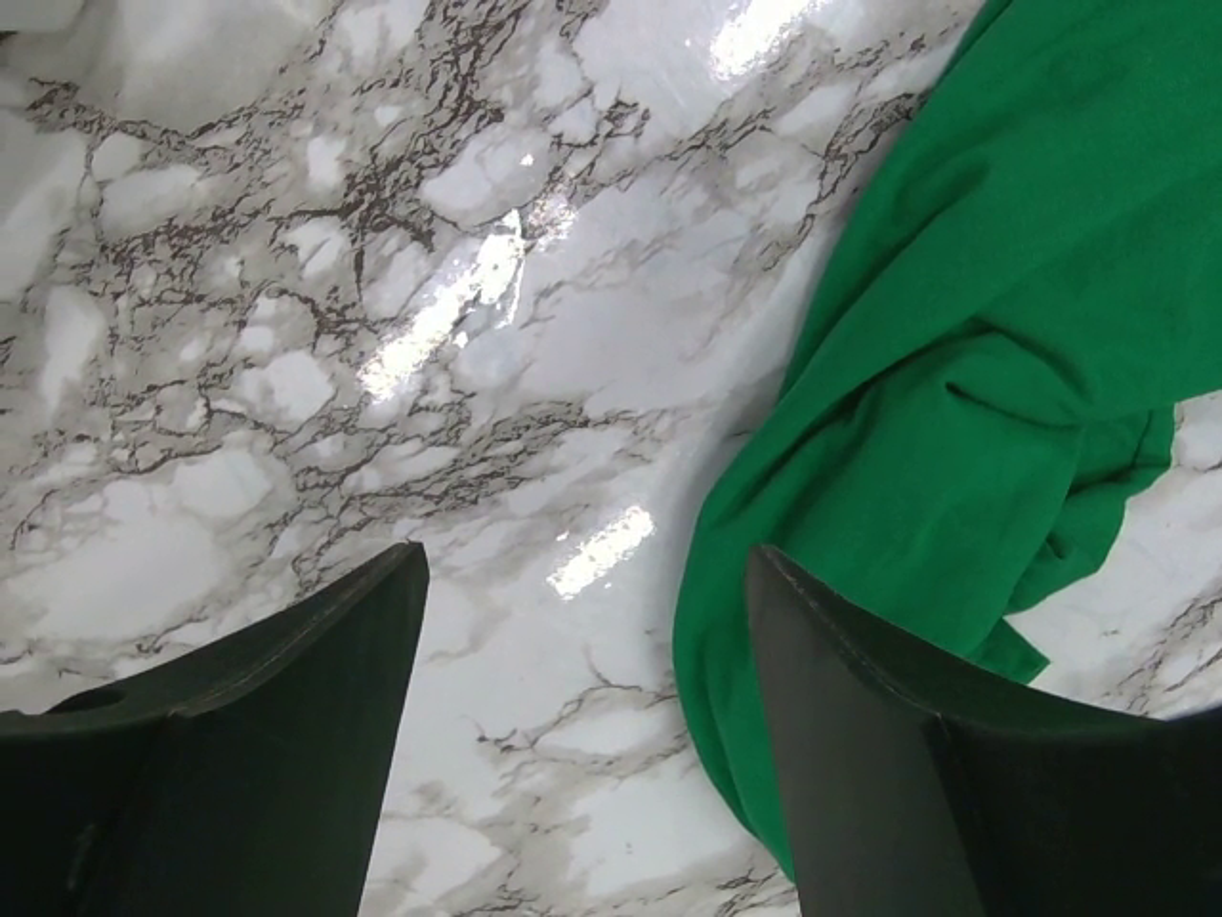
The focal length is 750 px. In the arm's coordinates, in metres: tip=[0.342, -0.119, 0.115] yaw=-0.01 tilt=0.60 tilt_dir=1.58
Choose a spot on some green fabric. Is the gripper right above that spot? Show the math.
Green fabric: at (1016, 316)
Where the gripper would land: (601, 442)
Gap right in the picture ≈ 0.117 m
Gap up in the picture ≈ 0.042 m
Picture right, in the arm's axes = (cos(yaw), sin(yaw)) = (cos(-0.01), sin(-0.01)) = (1.000, -0.010)
Picture up, in the arm's axes = (-sin(yaw), cos(yaw)) = (0.010, 1.000)
Move = gap right × picture right + gap up × picture up = 0.117 × (1.000, -0.010) + 0.042 × (0.010, 1.000) = (0.117, 0.041) m
Target = tip + move = (0.342, -0.119) + (0.117, 0.041) = (0.459, -0.078) m
Distance to move = √(0.117² + 0.041²) = 0.124 m
Lined up (within 0.02 m)? 0.124 ≥ 0.02, so no
